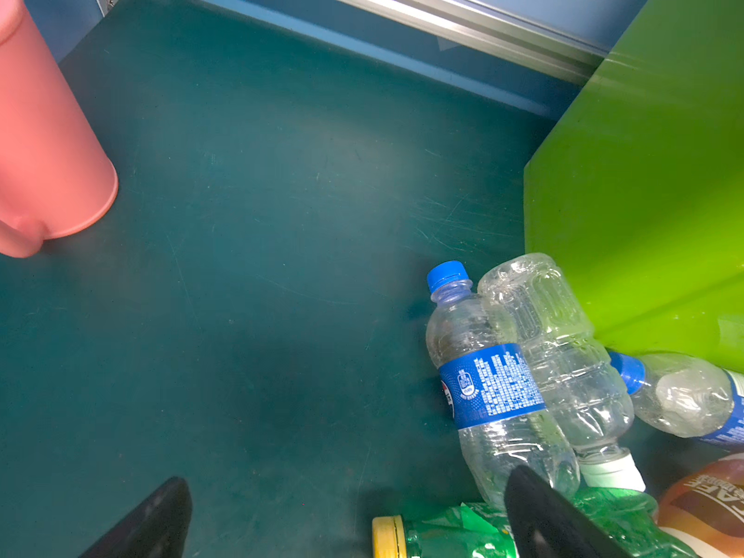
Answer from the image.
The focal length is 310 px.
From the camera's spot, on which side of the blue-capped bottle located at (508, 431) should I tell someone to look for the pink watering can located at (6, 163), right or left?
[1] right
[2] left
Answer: [2]
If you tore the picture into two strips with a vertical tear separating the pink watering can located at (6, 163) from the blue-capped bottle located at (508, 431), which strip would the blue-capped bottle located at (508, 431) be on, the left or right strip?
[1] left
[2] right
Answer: [2]
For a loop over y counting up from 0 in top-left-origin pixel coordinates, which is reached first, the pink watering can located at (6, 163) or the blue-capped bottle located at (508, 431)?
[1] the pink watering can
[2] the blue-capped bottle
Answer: [1]
